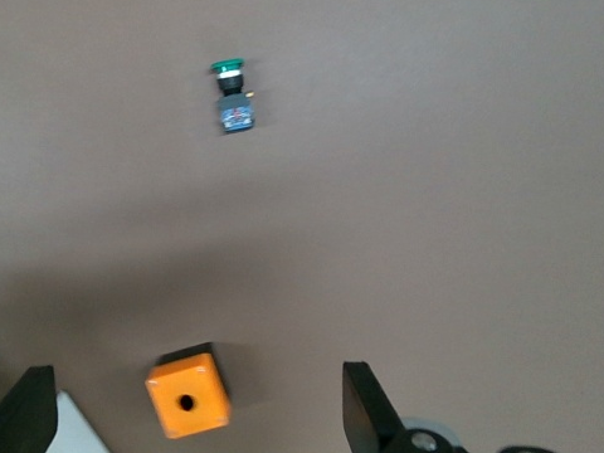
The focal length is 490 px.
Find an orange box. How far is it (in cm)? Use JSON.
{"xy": [185, 386], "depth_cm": 56.1}
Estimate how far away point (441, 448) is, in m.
0.101
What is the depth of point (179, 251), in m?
0.601
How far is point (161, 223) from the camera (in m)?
0.598
